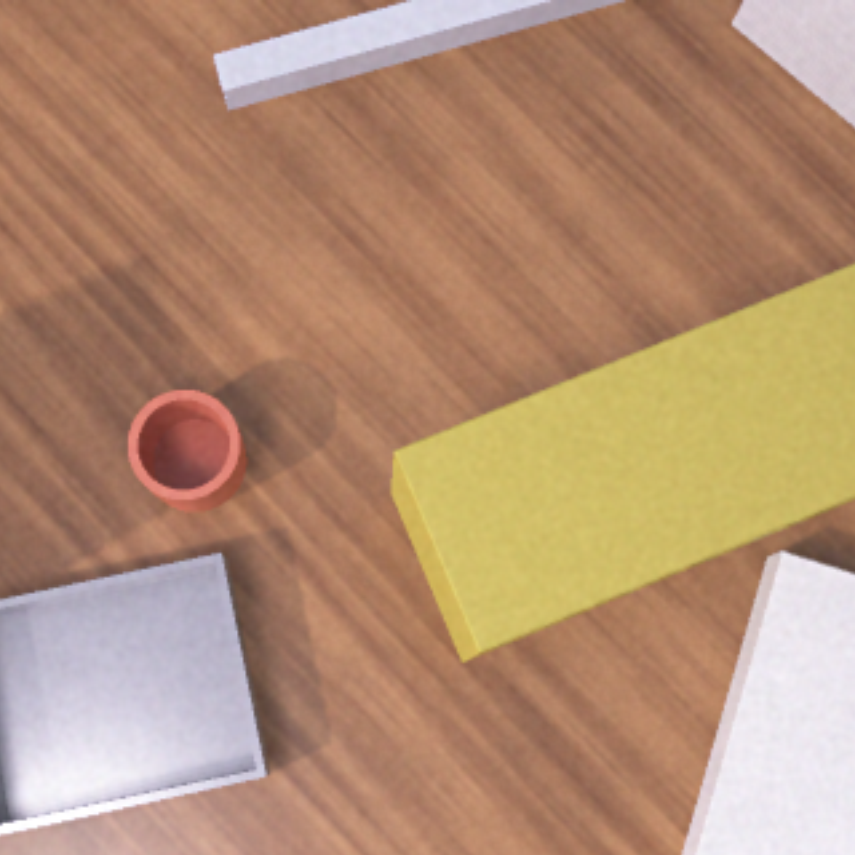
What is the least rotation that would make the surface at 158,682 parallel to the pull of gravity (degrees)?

around 90°

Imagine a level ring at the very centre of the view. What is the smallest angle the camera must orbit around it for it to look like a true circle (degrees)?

around 12°

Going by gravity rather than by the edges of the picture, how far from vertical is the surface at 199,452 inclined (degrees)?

around 90°

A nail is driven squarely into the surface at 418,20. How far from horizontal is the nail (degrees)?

around 89°

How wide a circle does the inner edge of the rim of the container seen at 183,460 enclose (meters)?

around 0.031 m

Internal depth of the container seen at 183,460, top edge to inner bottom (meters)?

around 0.031 m

